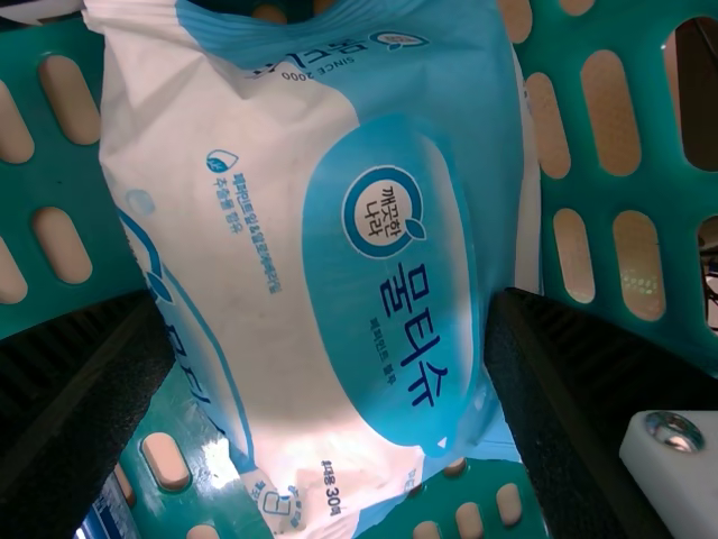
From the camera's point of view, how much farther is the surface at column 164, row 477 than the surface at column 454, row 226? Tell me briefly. Roughly 0.041 metres.
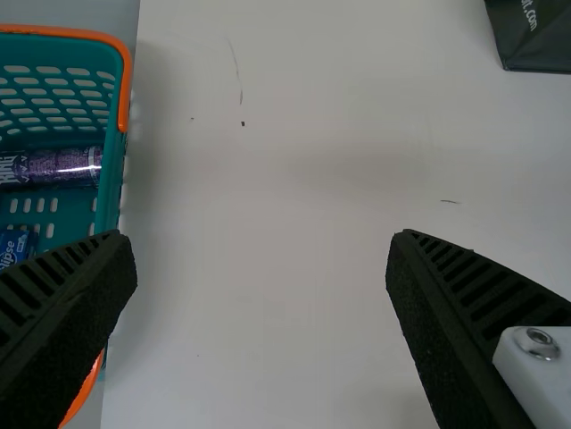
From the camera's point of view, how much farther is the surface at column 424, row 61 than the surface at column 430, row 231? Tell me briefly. Roughly 0.070 metres.
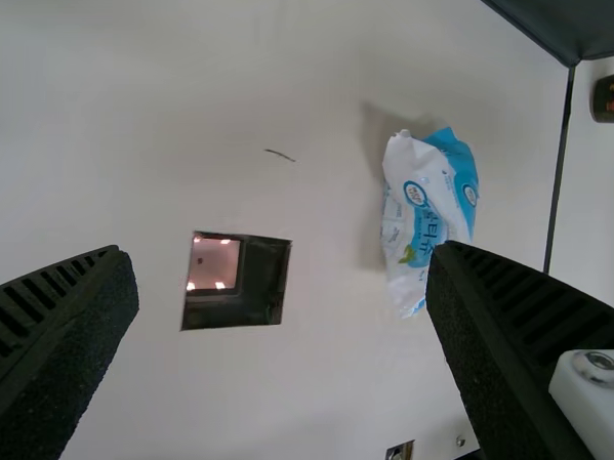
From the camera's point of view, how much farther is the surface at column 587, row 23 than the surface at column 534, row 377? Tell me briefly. Roughly 0.327 metres.
